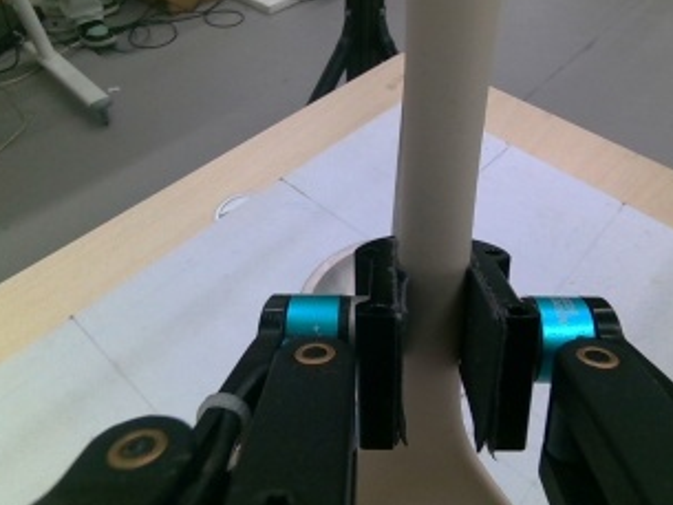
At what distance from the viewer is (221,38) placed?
1.951 meters

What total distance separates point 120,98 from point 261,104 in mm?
476

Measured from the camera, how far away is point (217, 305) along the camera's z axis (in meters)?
0.367

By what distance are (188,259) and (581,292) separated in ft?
1.034

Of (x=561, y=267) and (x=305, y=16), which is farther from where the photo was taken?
(x=305, y=16)

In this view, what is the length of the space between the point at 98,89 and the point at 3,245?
0.592 metres

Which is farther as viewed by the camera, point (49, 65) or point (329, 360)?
point (49, 65)

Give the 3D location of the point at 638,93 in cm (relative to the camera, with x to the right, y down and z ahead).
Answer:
(111.4, -58.6, 165.9)

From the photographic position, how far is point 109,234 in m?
0.424

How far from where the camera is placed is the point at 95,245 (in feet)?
1.356

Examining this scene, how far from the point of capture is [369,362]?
0.255 feet

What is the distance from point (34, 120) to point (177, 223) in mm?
1489

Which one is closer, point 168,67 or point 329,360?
point 329,360

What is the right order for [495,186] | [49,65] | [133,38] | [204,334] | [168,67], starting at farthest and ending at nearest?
[133,38], [168,67], [49,65], [495,186], [204,334]

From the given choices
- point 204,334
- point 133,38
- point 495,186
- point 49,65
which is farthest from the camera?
point 133,38

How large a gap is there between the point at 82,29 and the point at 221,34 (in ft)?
1.780

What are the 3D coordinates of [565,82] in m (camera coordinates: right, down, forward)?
(0.857, -0.634, 1.709)

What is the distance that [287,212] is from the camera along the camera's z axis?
427mm

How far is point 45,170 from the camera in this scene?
4.795ft

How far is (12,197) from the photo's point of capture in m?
1.394

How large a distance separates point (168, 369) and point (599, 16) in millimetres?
2438

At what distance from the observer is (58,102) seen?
5.506 feet

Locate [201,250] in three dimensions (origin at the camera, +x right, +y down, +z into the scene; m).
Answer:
(-0.108, -0.002, 0.402)
